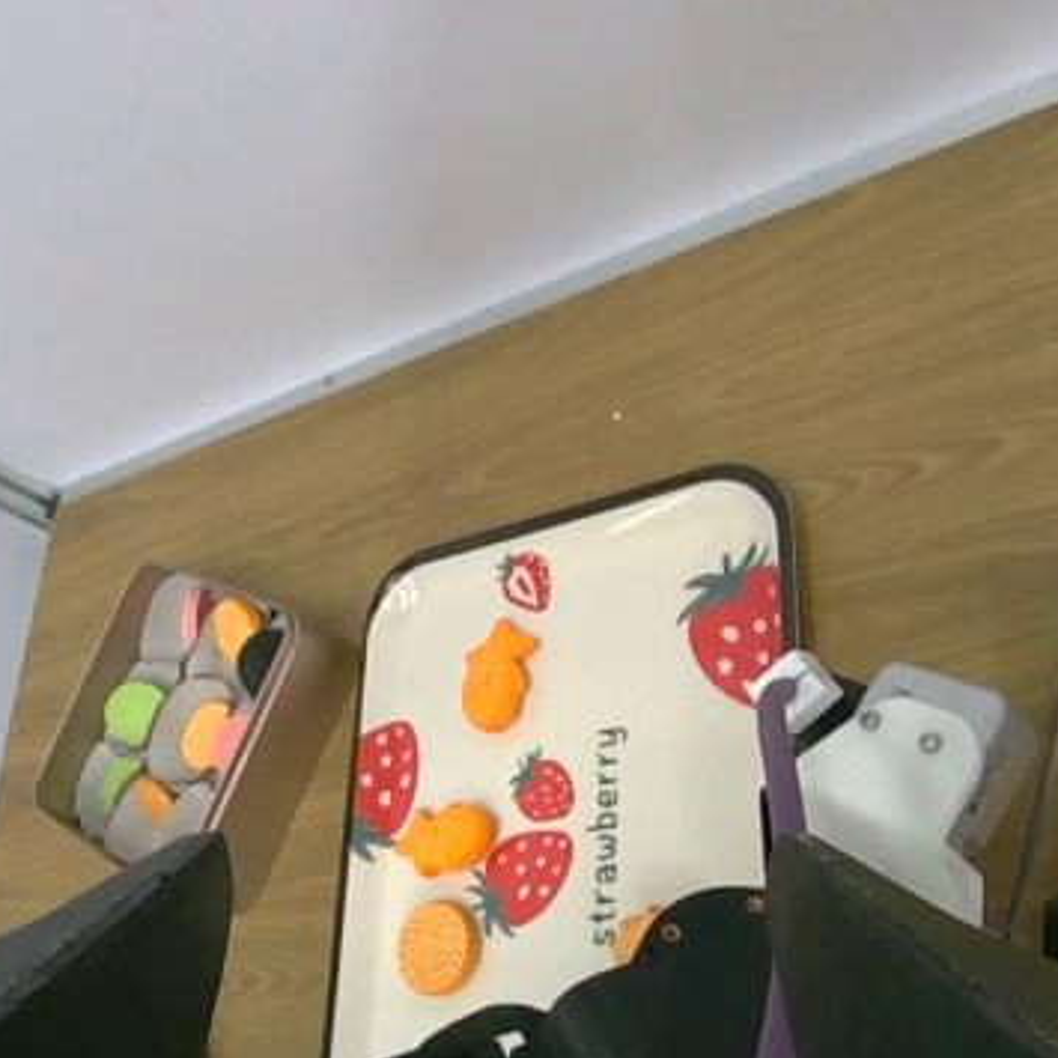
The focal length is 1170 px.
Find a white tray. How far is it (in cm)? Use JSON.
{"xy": [654, 746], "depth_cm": 56.3}
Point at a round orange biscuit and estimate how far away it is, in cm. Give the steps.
Position in the image: (442, 940)
Endpoints: (439, 901), (439, 993)
Span in pixels = 993 - 901 = 92 px
Physical span: about 4.6 cm
Distance from the camera = focal length * physical span / span in pixels = 1170 * 4.6 / 92 = 58.5 cm
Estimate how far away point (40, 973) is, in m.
0.10
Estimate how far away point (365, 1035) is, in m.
0.61
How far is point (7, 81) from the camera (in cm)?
61.0
